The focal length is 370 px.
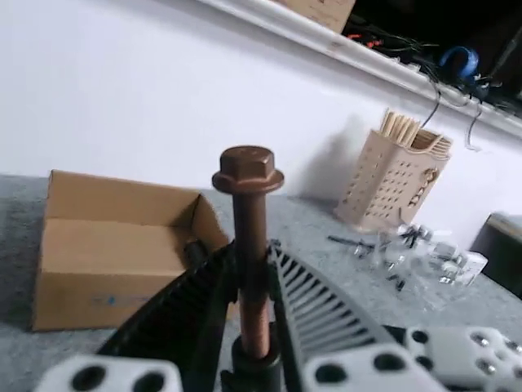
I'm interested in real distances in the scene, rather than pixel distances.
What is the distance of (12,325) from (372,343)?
0.831 feet

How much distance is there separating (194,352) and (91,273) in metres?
0.182

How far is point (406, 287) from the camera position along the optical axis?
485 mm

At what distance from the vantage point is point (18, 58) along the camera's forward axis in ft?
1.173

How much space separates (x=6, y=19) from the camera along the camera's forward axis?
0.338 meters

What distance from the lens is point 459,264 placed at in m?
0.566

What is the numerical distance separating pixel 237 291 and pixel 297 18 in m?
0.427

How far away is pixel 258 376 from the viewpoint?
5.03 inches

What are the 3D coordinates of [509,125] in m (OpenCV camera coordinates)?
(0.559, -0.160, 0.828)

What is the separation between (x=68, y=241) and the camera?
0.332m

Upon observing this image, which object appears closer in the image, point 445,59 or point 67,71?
point 67,71

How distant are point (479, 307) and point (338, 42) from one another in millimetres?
418

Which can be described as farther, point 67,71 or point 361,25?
point 361,25

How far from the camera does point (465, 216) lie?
3.132ft

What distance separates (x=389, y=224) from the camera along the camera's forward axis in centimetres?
63.4

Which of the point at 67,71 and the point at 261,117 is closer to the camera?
the point at 67,71

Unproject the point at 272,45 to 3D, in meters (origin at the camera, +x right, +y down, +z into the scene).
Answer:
(0.014, -0.200, 0.488)
